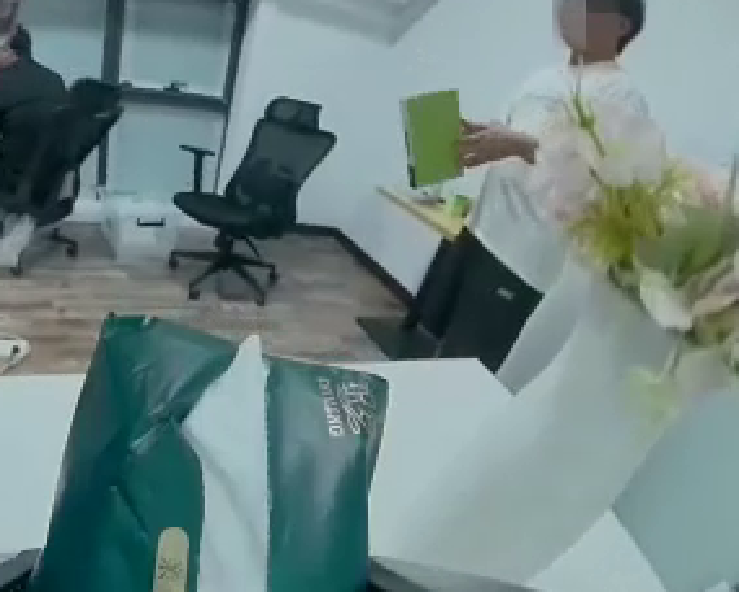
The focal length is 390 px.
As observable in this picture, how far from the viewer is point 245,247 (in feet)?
8.722

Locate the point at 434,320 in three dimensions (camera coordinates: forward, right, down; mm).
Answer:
(1565, 243, 89)

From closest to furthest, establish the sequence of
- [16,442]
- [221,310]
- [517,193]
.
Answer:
1. [16,442]
2. [517,193]
3. [221,310]

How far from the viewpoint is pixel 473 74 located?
244.1cm

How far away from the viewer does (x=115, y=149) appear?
249.2cm

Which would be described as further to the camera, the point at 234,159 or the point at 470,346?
the point at 234,159

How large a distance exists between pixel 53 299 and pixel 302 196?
2262 mm

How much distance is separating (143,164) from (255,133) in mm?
1036

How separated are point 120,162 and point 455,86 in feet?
7.853

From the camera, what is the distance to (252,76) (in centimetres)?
265.9

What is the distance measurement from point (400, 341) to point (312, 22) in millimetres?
2306

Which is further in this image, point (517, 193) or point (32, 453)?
point (517, 193)

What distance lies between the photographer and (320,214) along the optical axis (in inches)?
138.93

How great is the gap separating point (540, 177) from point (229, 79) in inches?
99.65

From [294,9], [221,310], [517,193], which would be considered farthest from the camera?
[294,9]

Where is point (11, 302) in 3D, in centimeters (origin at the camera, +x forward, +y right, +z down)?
(135.8, -168.2, -3.9)

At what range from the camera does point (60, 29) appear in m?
1.923

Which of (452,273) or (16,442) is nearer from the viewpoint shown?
(16,442)

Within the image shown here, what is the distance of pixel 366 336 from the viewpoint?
233.3 cm

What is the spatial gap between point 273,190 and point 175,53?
4.699 feet

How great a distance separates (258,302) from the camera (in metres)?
2.214

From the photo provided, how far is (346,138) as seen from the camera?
3254mm

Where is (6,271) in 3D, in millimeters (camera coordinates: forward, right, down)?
(1524, -1915, -229)
